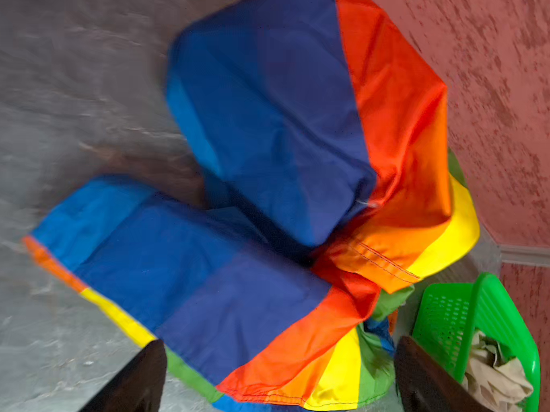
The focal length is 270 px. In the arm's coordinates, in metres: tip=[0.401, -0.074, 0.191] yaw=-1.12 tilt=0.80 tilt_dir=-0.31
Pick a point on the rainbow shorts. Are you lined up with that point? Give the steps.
Rainbow shorts: at (273, 169)
Spot straight below the gripper: (175, 287)
Offset right in the image ≈ 0.076 m
Offset up in the image ≈ 0.086 m
Image right, in the arm's axes = (cos(yaw), sin(yaw)) = (cos(-1.12), sin(-1.12)) = (0.436, -0.900)
Image up, in the arm's axes = (-sin(yaw), cos(yaw)) = (0.900, 0.436)
Move = offset right × image right + offset up × image up = 0.076 × (0.436, -0.900) + 0.086 × (0.900, 0.436) = (0.111, -0.031) m
Target = tip + move = (0.401, -0.074) + (0.111, -0.031) = (0.512, -0.105) m
Distance to move = √(0.111² + (-0.031)²) = 0.115 m
Lined up (within 0.02 m)? 0.115 ≥ 0.02, so no
